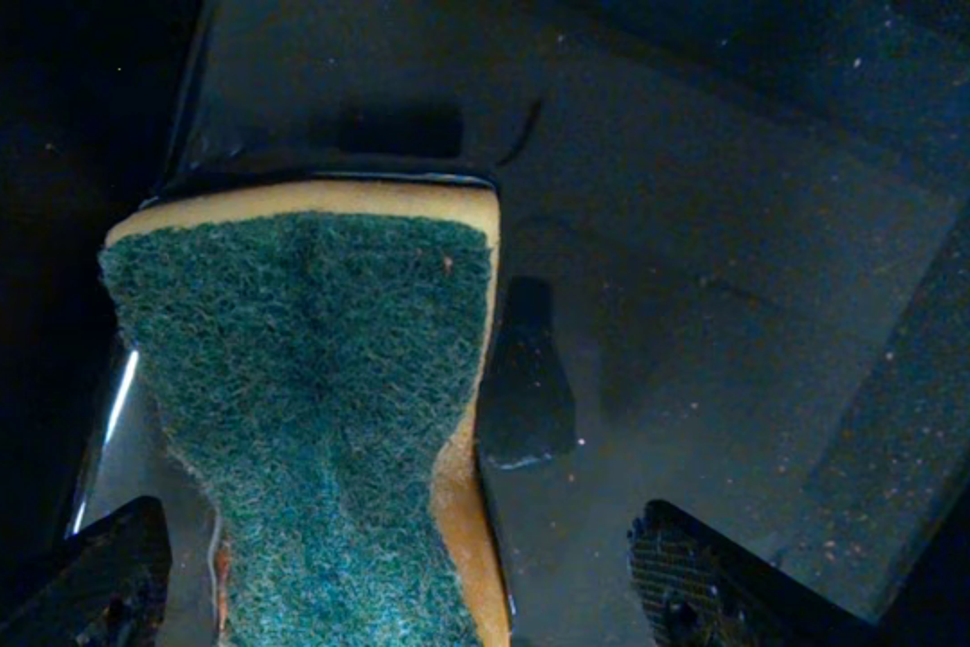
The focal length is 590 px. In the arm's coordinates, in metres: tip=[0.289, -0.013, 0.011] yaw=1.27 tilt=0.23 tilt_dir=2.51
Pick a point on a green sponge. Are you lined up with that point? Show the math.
Green sponge: at (308, 414)
Going straight down, the gripper lands at: (395, 531)
Error right in the picture ≈ -0.013 m
Error up in the picture ≈ 0.022 m
Picture right, in the arm's axes = (cos(yaw), sin(yaw)) = (cos(1.27), sin(1.27)) = (0.296, 0.955)
Picture up, in the arm's axes = (-sin(yaw), cos(yaw)) = (-0.955, 0.296)
Move = error right * picture right + error up * picture up = -0.013 * (0.296, 0.955) + 0.022 * (-0.955, 0.296) = (-0.025, -0.006) m
Goal = tip + move = (0.289, -0.013) + (-0.025, -0.006) = (0.264, -0.019) m
Length of the move = sqrt((-0.025)^2 + (-0.006)^2) = 0.026 m
Lined up (within 0.02 m)? 0.026 >= 0.02, so no
